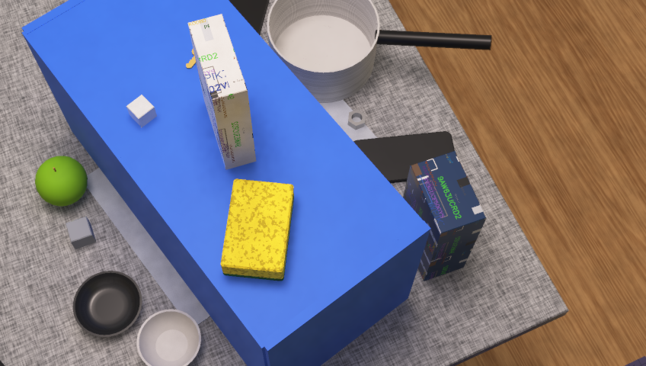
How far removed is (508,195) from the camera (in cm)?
232.6

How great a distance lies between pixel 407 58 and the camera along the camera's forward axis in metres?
1.466

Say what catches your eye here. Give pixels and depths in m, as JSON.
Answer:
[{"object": "box", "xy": [444, 213], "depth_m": 1.149}, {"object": "bowl", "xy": [107, 303], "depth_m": 1.286}]

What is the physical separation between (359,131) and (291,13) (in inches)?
8.85

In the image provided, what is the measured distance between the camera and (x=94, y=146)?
4.070 feet

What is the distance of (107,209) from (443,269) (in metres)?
0.500

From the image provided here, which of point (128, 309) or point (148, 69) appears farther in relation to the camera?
point (128, 309)

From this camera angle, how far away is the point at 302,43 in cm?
146.8

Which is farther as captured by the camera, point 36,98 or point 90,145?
point 36,98

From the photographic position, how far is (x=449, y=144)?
139.1cm

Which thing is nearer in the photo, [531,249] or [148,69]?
[148,69]

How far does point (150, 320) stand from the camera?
1251 mm

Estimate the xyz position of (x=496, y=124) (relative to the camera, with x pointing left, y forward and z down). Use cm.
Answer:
(-45.8, 241.1, -15.4)

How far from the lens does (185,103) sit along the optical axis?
3.673ft

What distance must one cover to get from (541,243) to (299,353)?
1301 mm

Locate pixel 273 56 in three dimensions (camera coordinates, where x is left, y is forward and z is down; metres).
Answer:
(0.063, 1.149, -0.159)

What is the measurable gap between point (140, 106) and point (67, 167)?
10.60 inches

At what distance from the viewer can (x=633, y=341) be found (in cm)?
217.3
